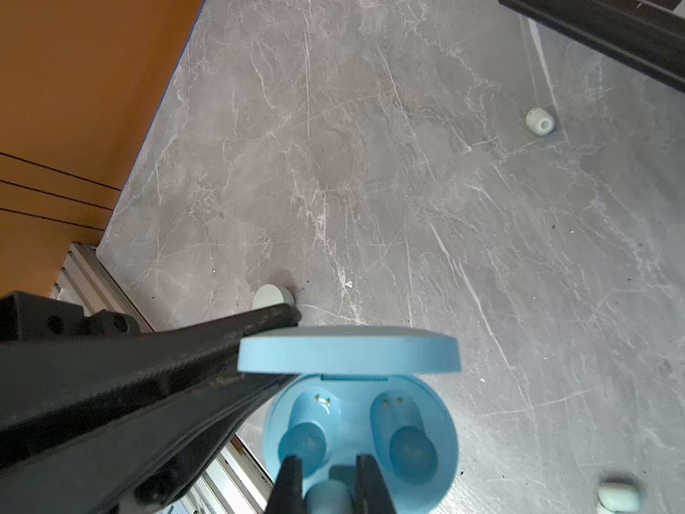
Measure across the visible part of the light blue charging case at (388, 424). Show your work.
Actual size ≈ 5.5 cm
Edges: (267, 421), (454, 426)
Size in the image = sqrt((454 - 267)^2 + (426 - 421)^2) = 187 px
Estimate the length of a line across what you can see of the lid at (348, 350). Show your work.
Actual size ≈ 5.3 cm
Edges: (239, 350), (458, 350)
Size in the image = 458 - 239 = 219 px
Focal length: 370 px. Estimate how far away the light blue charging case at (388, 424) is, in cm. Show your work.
Distance = focal length * actual size / size in the image = 370 * 5.5 / 187 = 10.9 cm
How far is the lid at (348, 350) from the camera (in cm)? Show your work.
Distance = focal length * actual size / size in the image = 370 * 5.3 / 219 = 9.0 cm
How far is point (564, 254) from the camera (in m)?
0.271
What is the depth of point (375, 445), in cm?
11.0
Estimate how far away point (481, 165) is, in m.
0.308
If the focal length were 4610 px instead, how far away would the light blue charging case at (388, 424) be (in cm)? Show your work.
Distance = focal length * actual size / size in the image = 4610 * 5.5 / 187 = 135.6 cm
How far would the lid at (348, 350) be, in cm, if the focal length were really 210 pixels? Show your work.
Distance = focal length * actual size / size in the image = 210 * 5.3 / 219 = 5.1 cm
